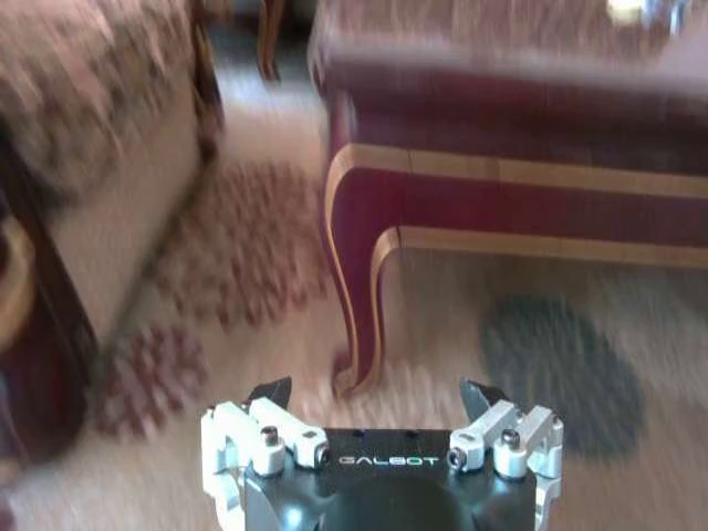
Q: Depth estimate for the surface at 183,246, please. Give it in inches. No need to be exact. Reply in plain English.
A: Estimated at 37in.
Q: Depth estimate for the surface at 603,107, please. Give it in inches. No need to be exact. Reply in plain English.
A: Estimated at 16in.
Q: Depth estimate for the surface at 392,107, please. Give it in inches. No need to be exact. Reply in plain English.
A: Estimated at 17in.
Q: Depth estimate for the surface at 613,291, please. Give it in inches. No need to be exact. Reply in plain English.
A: Estimated at 39in.
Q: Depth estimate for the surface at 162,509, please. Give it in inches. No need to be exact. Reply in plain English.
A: Estimated at 22in.
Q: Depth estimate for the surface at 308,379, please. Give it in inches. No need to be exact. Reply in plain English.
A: Estimated at 30in.
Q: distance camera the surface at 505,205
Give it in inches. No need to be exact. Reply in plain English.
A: The depth is 20in.
